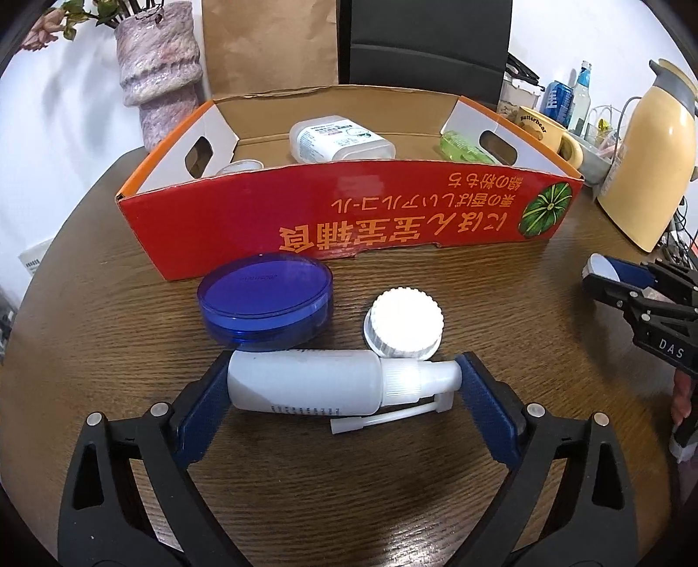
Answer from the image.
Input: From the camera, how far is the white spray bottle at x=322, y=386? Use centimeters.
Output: 9.2 cm.
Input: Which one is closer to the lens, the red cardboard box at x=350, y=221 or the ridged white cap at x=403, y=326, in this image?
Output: The ridged white cap.
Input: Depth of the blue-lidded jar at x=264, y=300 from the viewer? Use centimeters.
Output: 10.9 cm.
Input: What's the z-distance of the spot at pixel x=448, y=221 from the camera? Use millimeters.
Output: 156 mm.
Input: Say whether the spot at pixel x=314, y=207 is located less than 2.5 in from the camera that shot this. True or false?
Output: False.
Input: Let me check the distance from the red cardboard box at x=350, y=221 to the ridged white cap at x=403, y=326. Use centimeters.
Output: 6.2 cm.
